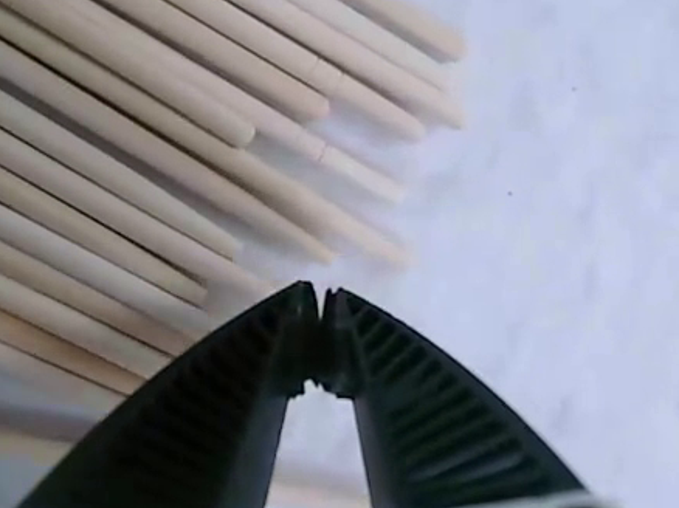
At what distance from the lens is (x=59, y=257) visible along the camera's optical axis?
14.2 cm

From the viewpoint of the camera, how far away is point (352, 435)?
165mm

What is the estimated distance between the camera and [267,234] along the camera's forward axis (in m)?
0.152

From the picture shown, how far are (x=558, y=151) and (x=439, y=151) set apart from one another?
0.032 m

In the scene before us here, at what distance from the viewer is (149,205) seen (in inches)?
5.64

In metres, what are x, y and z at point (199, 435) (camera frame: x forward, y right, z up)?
(0.098, -0.019, -0.025)

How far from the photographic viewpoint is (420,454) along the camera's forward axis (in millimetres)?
93

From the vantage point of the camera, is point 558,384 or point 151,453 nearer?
point 151,453

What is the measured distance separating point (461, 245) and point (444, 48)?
4.6 centimetres

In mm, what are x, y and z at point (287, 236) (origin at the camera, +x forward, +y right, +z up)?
(151, -11, 4)

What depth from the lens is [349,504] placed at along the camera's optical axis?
0.544ft

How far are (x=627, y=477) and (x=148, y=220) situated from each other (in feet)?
0.444

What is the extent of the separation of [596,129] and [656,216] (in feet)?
0.092

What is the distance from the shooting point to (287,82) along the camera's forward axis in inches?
5.89

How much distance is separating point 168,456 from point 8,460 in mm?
72

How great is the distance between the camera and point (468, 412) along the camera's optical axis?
101mm

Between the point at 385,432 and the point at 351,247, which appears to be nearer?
the point at 385,432

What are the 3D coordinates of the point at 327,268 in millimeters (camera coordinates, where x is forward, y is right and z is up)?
(160, -3, -3)

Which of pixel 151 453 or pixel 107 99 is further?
pixel 107 99

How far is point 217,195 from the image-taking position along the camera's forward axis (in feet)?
0.486

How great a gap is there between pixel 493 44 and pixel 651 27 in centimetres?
4.4
